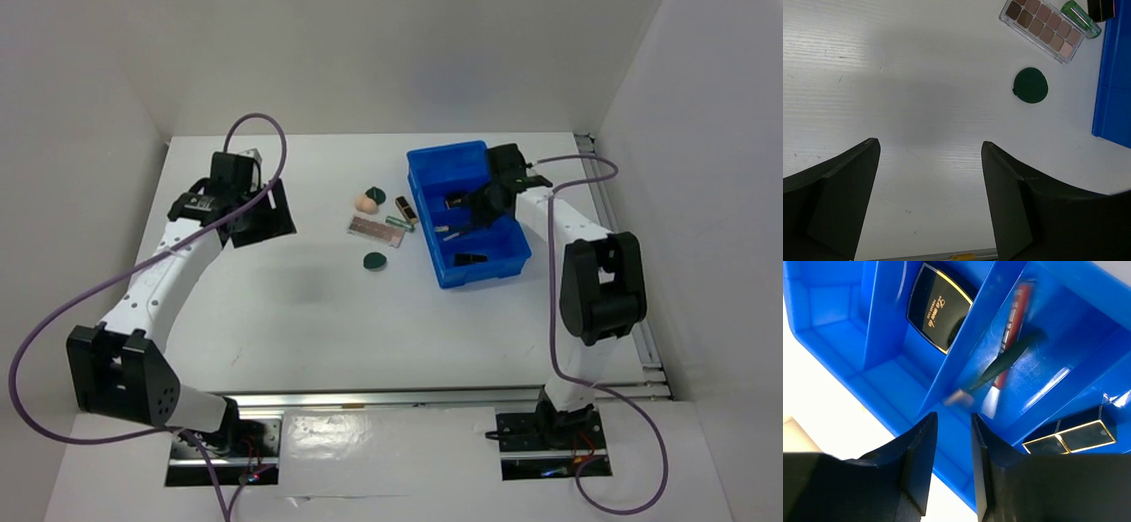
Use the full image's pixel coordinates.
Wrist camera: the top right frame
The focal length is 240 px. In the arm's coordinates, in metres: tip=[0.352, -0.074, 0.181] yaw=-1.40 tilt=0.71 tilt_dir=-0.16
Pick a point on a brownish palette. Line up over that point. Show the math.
Brownish palette: at (1043, 23)
Where the gripper would land: (899, 103)
Offset right in the picture ≈ 0.199 m
Offset up in the picture ≈ 0.108 m
Picture right, in the arm's axes = (cos(yaw), sin(yaw)) = (cos(-1.40), sin(-1.40)) = (0.170, -0.985)
Picture up, in the arm's axes = (-sin(yaw), cos(yaw)) = (0.985, 0.170)
Move = offset right · picture right + offset up · picture up = 0.199 · (0.170, -0.985) + 0.108 · (0.985, 0.170) = (0.140, -0.178) m
Target = tip + move = (0.352, -0.074) + (0.140, -0.178) = (0.492, -0.252) m
Distance to move = √(0.140² + (-0.178)²) = 0.226 m
Lined up to begin with (within 0.02 m)? 0.226 ≥ 0.02, so no
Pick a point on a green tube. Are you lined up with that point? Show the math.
Green tube: at (1080, 18)
Where the gripper would land: (899, 103)
Offset right in the picture ≈ 0.251 m
Offset up in the picture ≈ 0.115 m
Picture right, in the arm's axes = (cos(yaw), sin(yaw)) = (cos(-1.40), sin(-1.40)) = (0.170, -0.985)
Picture up, in the arm's axes = (-sin(yaw), cos(yaw)) = (0.985, 0.170)
Move = offset right · picture right + offset up · picture up = 0.251 · (0.170, -0.985) + 0.115 · (0.985, 0.170) = (0.156, -0.228) m
Target = tip + move = (0.352, -0.074) + (0.156, -0.228) = (0.508, -0.302) m
Distance to move = √(0.156² + (-0.228)²) = 0.276 m
Lined up (within 0.02 m)? 0.276 ≥ 0.02, so no
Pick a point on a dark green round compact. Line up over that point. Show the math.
Dark green round compact: at (1030, 84)
Where the gripper would land: (899, 103)
Offset right in the picture ≈ 0.189 m
Offset up in the picture ≈ 0.023 m
Picture right, in the arm's axes = (cos(yaw), sin(yaw)) = (cos(-1.40), sin(-1.40)) = (0.170, -0.985)
Picture up, in the arm's axes = (-sin(yaw), cos(yaw)) = (0.985, 0.170)
Move = offset right · picture right + offset up · picture up = 0.189 · (0.170, -0.985) + 0.023 · (0.985, 0.170) = (0.055, -0.182) m
Target = tip + move = (0.352, -0.074) + (0.055, -0.182) = (0.407, -0.256) m
Distance to move = √(0.055² + (-0.182)²) = 0.190 m
Lined up to begin with (within 0.02 m)? 0.190 ≥ 0.02, so no
